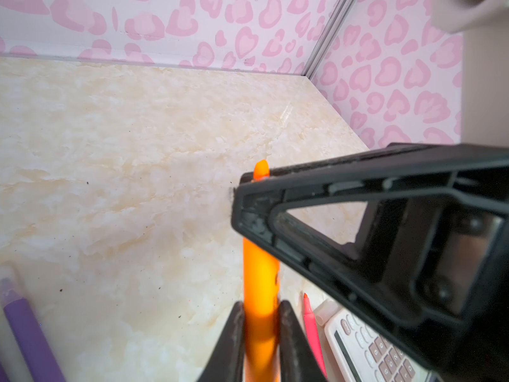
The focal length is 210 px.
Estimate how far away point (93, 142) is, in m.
0.32
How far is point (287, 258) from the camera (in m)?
0.07
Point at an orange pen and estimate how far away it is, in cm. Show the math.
Location: (261, 265)
Opposite edges: (244, 309), (277, 309)
Apparent size = 277 - 244 = 33 px
True size: about 1.3 cm
Distance = focal length * true size / apparent size = 210 * 1.3 / 33 = 8.3 cm
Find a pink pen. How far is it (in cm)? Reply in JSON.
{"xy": [310, 317], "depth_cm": 29.0}
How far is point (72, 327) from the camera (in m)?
0.21
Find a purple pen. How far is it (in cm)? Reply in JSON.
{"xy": [40, 361], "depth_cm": 18.0}
